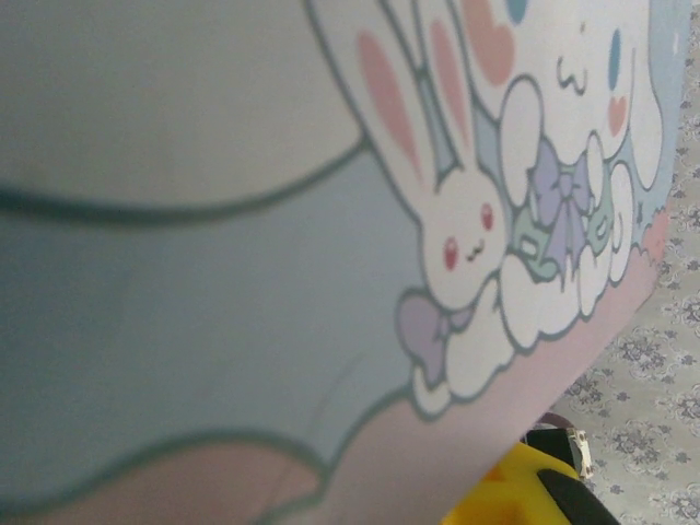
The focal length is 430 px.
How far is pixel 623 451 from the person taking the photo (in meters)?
0.532

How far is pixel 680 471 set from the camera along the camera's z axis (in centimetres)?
50.3

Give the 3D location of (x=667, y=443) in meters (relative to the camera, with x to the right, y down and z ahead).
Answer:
(0.377, 0.217, 0.512)

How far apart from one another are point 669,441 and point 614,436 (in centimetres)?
5.8

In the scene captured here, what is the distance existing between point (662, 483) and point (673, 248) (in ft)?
0.937

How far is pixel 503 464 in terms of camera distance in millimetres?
62

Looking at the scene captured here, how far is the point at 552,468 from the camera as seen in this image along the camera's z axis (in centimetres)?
6.2

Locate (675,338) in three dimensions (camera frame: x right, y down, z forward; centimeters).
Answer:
(39.2, 9.2, 52.0)

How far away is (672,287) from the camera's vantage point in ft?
1.731

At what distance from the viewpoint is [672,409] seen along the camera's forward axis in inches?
20.22

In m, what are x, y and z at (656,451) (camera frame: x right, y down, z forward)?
(0.367, 0.229, 0.516)

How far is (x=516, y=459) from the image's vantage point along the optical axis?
0.209 feet

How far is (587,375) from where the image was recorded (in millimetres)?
562

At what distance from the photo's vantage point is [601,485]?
0.539 m
